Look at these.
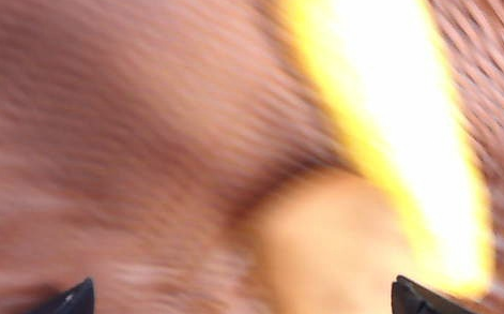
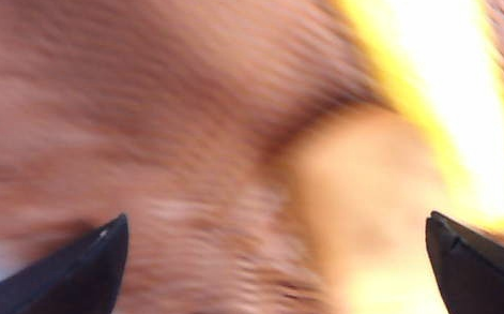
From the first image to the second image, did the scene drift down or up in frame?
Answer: up
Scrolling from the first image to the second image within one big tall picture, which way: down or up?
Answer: down
